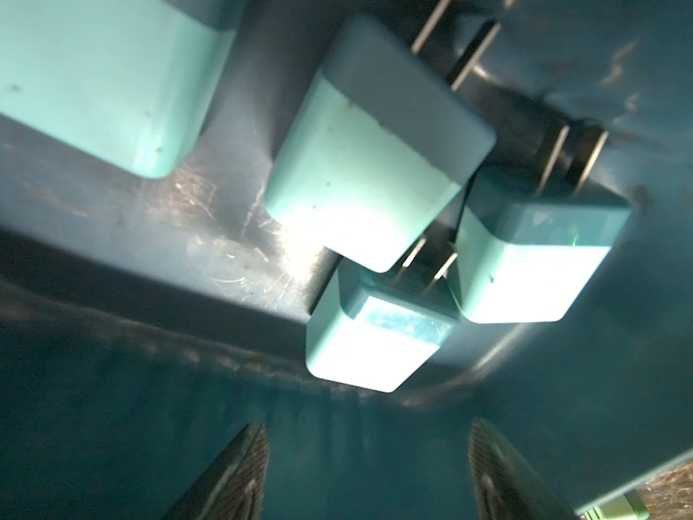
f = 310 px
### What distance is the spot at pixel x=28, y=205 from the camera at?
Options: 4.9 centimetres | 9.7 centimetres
9.7 centimetres

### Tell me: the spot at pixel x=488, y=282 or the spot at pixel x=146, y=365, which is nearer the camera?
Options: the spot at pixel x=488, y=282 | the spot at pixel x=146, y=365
the spot at pixel x=488, y=282

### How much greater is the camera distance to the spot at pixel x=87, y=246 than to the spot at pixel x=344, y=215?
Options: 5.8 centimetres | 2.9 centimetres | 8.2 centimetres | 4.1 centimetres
2.9 centimetres

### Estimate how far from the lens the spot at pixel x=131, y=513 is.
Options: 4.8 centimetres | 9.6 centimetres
9.6 centimetres

